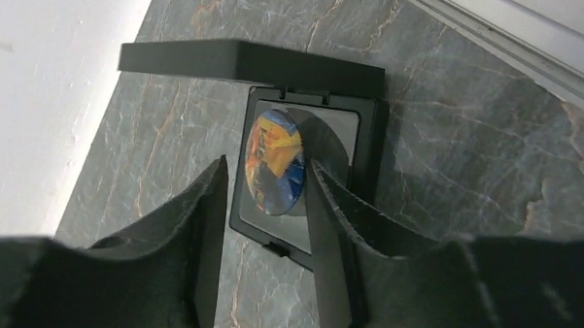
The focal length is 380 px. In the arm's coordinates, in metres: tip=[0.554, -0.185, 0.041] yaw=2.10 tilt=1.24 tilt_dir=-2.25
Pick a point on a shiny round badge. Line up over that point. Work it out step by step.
Shiny round badge: pixel (274, 153)
Going straight down, the gripper lands at: (266, 169)
Offset right in the picture ≈ 0.005 m
Offset up in the picture ≈ 0.005 m
Picture right, in the arm's axes = (cos(yaw), sin(yaw)) = (cos(2.10), sin(2.10)) = (-0.505, 0.863)
Picture up, in the arm's axes = (-sin(yaw), cos(yaw)) = (-0.863, -0.505)
Move = offset right × picture right + offset up × picture up = 0.005 × (-0.505, 0.863) + 0.005 × (-0.863, -0.505) = (-0.007, 0.002) m
New position = tip + move = (0.554, -0.185) + (-0.007, 0.002) = (0.547, -0.183) m
Distance to move = √((-0.007)² + 0.002²) = 0.007 m
Already lined up (within 0.02 m)? 0.007 < 0.02, so yes
